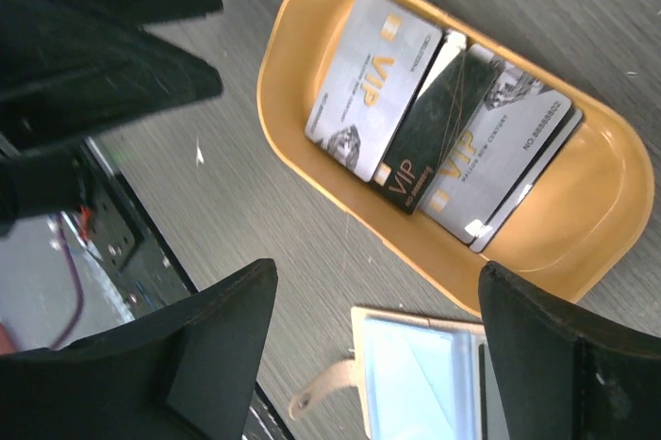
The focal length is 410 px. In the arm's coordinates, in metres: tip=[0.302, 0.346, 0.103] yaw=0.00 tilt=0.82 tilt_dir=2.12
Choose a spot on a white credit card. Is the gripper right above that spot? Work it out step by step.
White credit card: at (386, 49)
Where the gripper would land: (449, 226)
Gap right in the picture ≈ -0.031 m
Gap up in the picture ≈ 0.090 m
Picture right, in the arm's axes = (cos(yaw), sin(yaw)) = (cos(0.00), sin(0.00)) = (1.000, 0.000)
Picture up, in the arm's axes = (-sin(yaw), cos(yaw)) = (0.000, 1.000)
Move = gap right × picture right + gap up × picture up = -0.031 × (1.000, 0.000) + 0.090 × (0.000, 1.000) = (-0.031, 0.090) m
New position = tip + move = (0.302, 0.346) + (-0.031, 0.090) = (0.271, 0.436) m
Length of the move = √((-0.031)² + 0.090²) = 0.095 m
Lined up (within 0.02 m)? 0.095 ≥ 0.02, so no
